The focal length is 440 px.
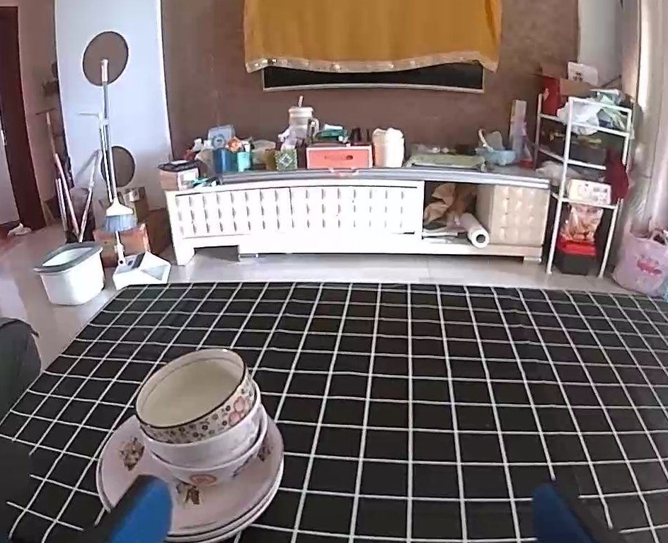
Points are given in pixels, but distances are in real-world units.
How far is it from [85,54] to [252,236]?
145.2cm

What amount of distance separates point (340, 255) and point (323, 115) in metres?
0.687

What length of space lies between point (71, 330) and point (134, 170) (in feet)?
3.331

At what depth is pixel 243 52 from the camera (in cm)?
189.6

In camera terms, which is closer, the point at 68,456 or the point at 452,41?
the point at 68,456

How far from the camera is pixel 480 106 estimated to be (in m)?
1.905

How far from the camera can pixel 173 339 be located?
616mm

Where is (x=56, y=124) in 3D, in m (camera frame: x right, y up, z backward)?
(-2.203, 1.297, -2.837)

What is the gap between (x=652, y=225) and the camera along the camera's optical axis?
63.95 inches

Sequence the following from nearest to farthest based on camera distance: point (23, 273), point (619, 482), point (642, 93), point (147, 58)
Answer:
point (619, 482), point (642, 93), point (147, 58), point (23, 273)

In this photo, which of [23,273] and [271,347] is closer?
[271,347]

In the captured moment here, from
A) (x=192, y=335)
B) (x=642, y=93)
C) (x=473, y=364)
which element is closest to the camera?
(x=473, y=364)

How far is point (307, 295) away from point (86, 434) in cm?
41.3

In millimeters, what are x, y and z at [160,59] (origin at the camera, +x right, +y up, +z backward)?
(-870, 1118, -1903)

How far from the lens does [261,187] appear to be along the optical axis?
1812mm

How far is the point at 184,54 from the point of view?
6.280 feet

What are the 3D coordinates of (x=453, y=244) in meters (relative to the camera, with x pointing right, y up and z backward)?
(0.526, 0.130, -1.877)

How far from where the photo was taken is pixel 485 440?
0.408 meters

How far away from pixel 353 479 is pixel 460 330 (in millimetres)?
309

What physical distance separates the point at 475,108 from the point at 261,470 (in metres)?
1.982

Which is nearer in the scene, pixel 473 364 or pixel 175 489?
pixel 175 489

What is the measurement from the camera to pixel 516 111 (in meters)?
1.881

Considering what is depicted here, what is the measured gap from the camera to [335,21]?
5.746 ft
